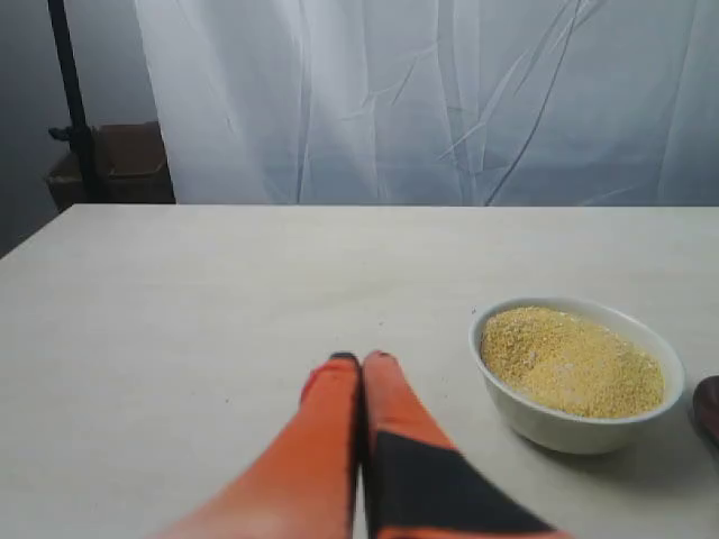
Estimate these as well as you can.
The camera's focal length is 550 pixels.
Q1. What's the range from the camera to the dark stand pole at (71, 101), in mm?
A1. About 760mm.

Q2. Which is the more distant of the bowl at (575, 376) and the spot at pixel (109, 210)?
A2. The spot at pixel (109, 210).

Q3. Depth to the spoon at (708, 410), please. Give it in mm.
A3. About 359mm.

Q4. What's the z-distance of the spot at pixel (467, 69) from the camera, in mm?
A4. About 738mm.

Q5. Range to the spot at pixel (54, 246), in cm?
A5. About 62.3cm.

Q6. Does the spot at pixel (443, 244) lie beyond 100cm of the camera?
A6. Nope.

